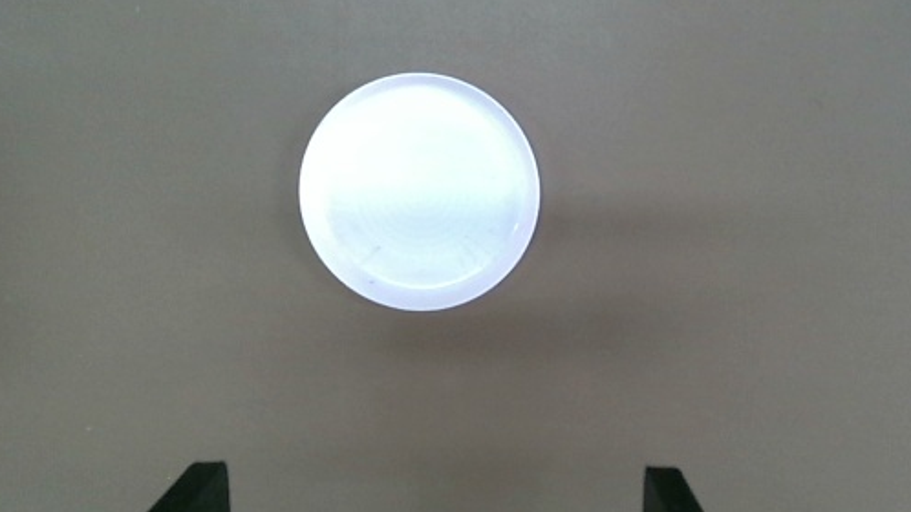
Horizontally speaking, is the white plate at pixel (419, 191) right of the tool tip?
Nope.
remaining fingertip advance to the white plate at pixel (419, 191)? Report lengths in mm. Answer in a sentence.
The fingertips would come level with the white plate at pixel (419, 191) after a forward move of 403 mm.
